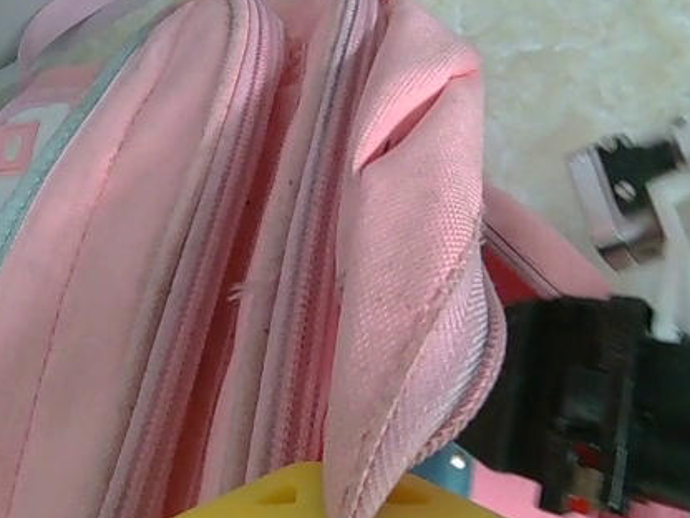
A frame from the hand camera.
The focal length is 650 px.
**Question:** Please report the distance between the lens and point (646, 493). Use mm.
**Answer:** 189 mm

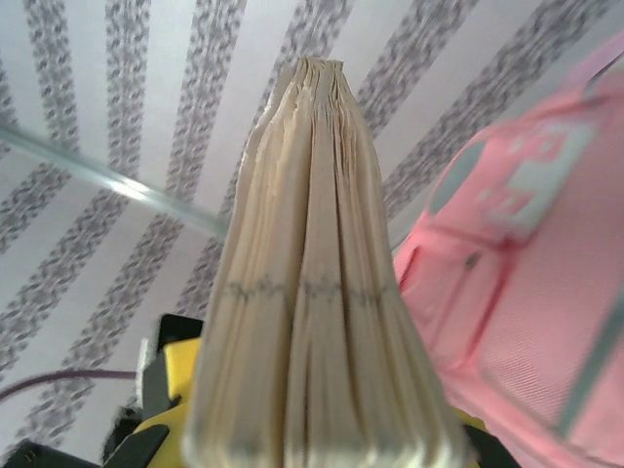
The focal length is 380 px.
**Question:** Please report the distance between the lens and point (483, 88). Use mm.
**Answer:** 568 mm

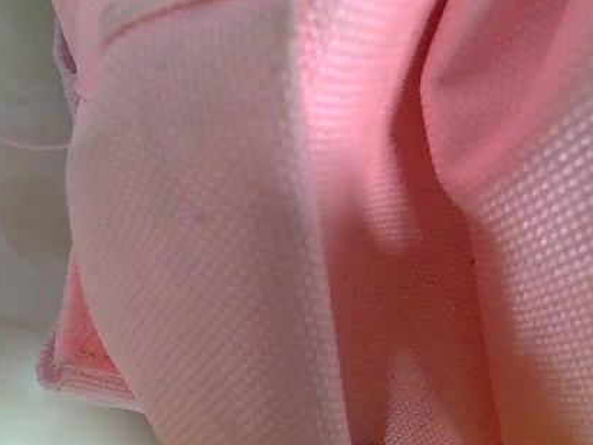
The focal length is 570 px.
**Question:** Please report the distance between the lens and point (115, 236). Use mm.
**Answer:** 62 mm

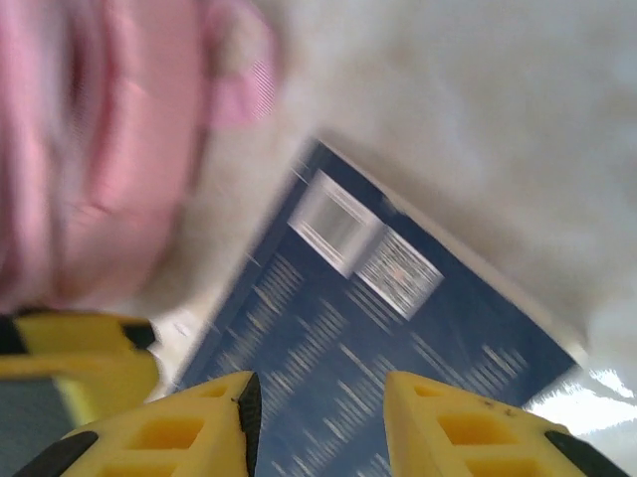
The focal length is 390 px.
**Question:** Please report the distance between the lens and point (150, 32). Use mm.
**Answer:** 173 mm

